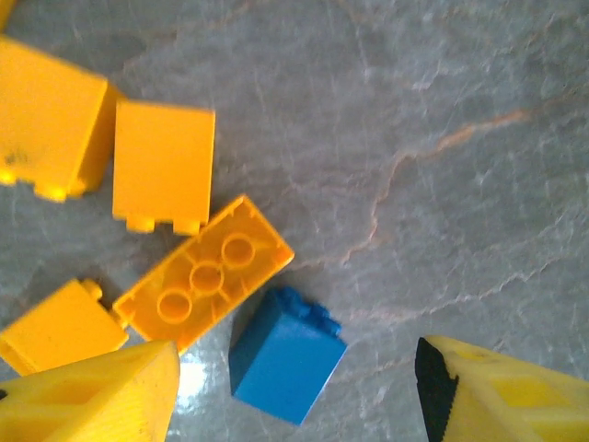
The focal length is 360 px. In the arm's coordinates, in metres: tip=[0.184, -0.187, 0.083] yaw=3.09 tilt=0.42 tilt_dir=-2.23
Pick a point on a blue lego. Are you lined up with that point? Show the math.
Blue lego: at (285, 356)
Spot straight below the gripper: (255, 282)
Offset right in the image: about 0.007 m
Offset up in the image: about -0.023 m
Image right, in the arm's axes = (cos(yaw), sin(yaw)) = (cos(3.09), sin(3.09)) = (-0.999, 0.052)
Image up, in the arm's axes = (-sin(yaw), cos(yaw)) = (-0.052, -0.999)
Move = offset right * image right + offset up * image up = 0.007 * (-0.999, 0.052) + (-0.023) * (-0.052, -0.999) = (-0.006, 0.023) m
Target = tip + move = (0.184, -0.187) + (-0.006, 0.023) = (0.178, -0.164) m
Distance to move = sqrt((-0.006)^2 + 0.023^2) = 0.024 m
Lined up (within 0.02 m)? 0.024 >= 0.02, so no
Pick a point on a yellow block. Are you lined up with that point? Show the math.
Yellow block: at (164, 142)
Spot straight below the gripper: (255, 282)
Offset right in the image: about -0.033 m
Offset up in the image: about 0.059 m
Image right, in the arm's axes = (cos(yaw), sin(yaw)) = (cos(3.09), sin(3.09)) = (-0.999, 0.052)
Image up, in the arm's axes = (-sin(yaw), cos(yaw)) = (-0.052, -0.999)
Move = offset right * image right + offset up * image up = -0.033 * (-0.999, 0.052) + 0.059 * (-0.052, -0.999) = (0.030, -0.061) m
Target = tip + move = (0.184, -0.187) + (0.030, -0.061) = (0.214, -0.248) m
Distance to move = sqrt(0.030^2 + (-0.061)^2) = 0.068 m
Lined up (within 0.02 m)? 0.068 >= 0.02, so no
